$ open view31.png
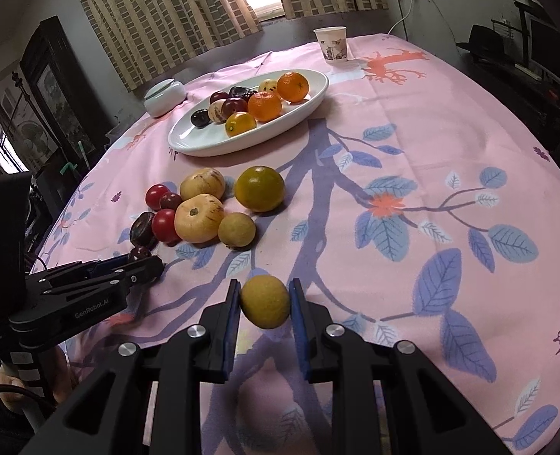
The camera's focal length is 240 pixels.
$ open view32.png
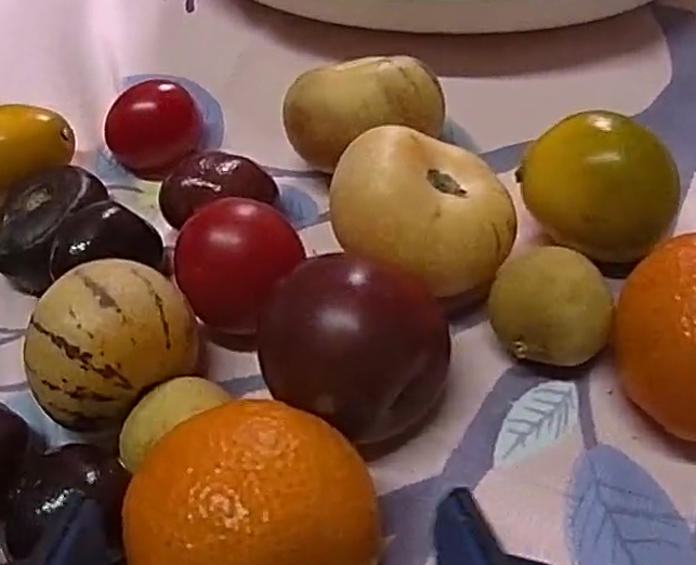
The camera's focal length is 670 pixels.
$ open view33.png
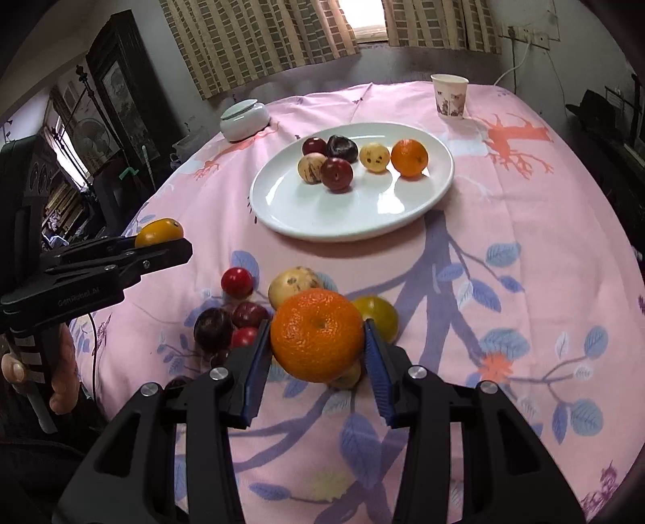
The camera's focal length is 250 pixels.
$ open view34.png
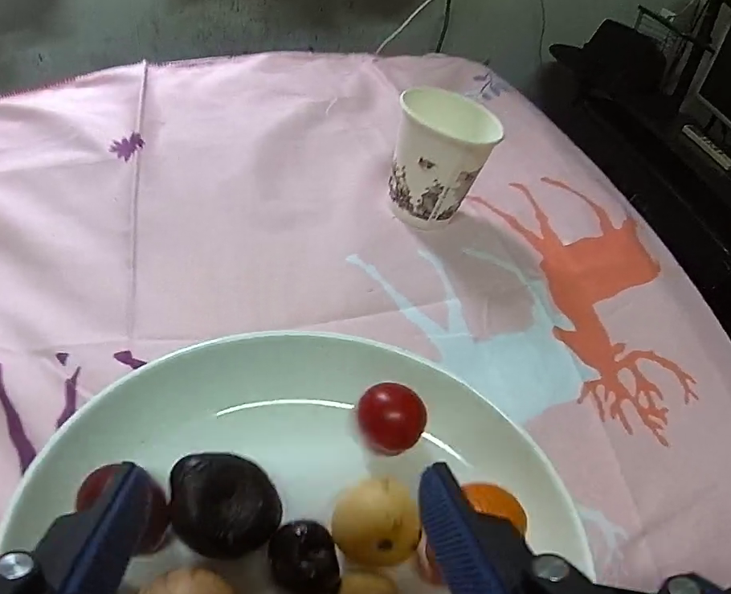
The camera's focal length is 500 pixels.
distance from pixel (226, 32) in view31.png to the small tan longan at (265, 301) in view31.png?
1.236 m.
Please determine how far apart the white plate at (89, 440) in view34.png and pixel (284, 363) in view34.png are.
0.097 m.
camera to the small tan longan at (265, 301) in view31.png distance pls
0.107 m.
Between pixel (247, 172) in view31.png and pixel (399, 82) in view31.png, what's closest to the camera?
Pixel (247, 172) in view31.png.
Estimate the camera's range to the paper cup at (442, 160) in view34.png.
0.306 m.
